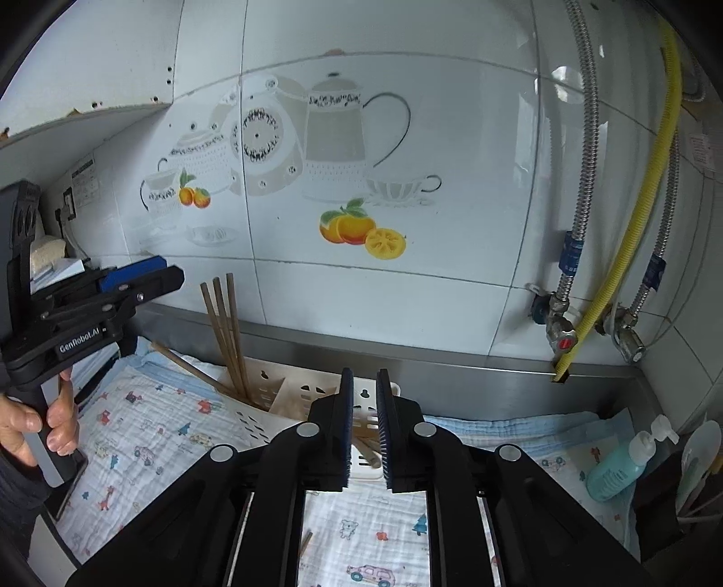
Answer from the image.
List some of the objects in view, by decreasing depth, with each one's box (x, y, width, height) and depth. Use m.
white plastic basket: [245, 358, 155, 122]; 0.300 m
wooden chopstick: [213, 277, 30, 113]; 0.291 m
metal valve: [530, 290, 47, 65]; 0.283 m

